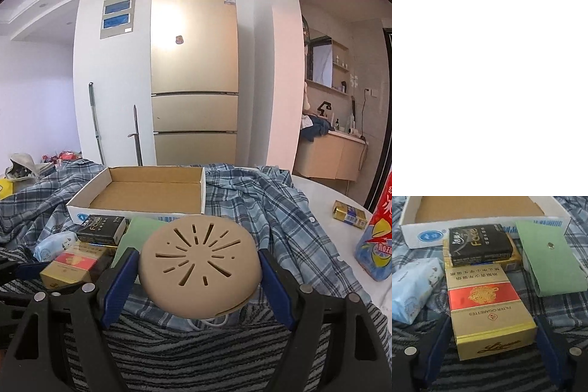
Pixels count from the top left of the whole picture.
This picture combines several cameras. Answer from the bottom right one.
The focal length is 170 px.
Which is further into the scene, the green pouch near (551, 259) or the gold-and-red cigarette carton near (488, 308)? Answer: The green pouch.
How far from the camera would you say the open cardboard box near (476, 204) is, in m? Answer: 0.294 m.
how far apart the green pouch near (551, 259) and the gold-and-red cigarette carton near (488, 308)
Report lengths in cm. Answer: 9.3 cm.
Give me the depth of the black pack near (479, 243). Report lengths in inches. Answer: 6.6 in.
